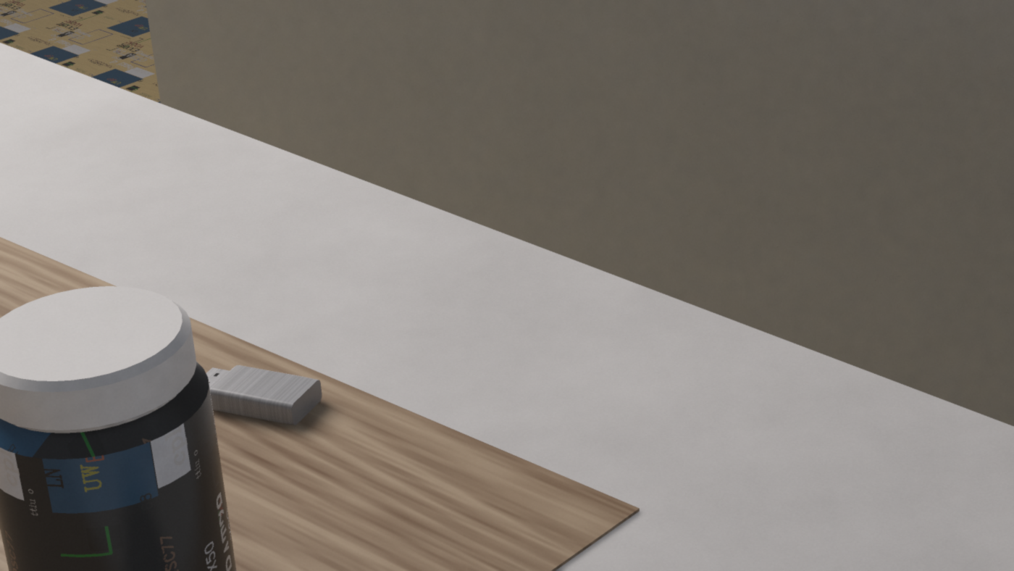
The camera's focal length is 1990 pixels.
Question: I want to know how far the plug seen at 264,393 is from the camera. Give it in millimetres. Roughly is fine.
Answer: 662

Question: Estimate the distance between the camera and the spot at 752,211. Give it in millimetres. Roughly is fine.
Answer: 1008

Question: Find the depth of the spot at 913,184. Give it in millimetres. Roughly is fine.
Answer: 927

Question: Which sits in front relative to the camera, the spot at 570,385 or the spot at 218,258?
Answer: spot at 570,385

